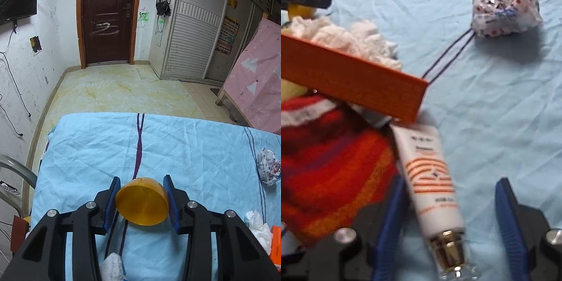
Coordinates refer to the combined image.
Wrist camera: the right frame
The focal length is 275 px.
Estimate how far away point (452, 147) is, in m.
0.15
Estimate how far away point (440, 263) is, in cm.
9.8
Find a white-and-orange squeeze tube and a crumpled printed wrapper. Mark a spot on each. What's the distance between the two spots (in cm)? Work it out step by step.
White-and-orange squeeze tube: pixel (430, 180), depth ≈ 11.6 cm
Crumpled printed wrapper: pixel (505, 11), depth ≈ 18.5 cm
Gap across the image ≈ 11.6 cm
Depth gap = 18.5 - 11.6 = 6.9 cm
Distance = √(gap across the image² + depth gap²) = √(11.6² + 6.9²) = 13.5 cm
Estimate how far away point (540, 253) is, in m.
0.07
